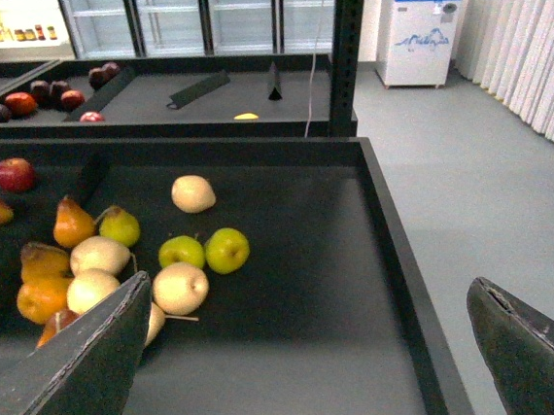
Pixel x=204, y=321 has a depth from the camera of 58.7 cm.
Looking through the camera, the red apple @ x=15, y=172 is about 87.0 cm away.
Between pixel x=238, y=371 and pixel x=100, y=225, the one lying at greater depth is pixel x=100, y=225.
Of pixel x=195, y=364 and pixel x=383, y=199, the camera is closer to pixel x=195, y=364.
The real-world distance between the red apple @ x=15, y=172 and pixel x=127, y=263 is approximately 41.3 cm.
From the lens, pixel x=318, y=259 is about 69.9 cm away.
